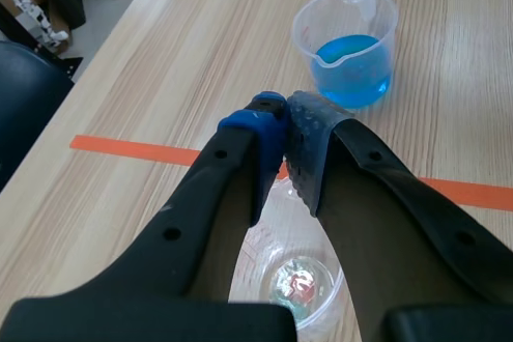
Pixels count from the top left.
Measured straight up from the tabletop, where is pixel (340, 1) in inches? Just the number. 3.0
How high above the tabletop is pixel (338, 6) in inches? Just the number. 2.8
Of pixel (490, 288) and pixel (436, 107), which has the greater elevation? pixel (490, 288)
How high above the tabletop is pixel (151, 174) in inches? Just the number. 0.0
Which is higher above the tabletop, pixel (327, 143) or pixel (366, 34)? pixel (327, 143)
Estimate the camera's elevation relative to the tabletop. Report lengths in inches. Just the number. 12.9
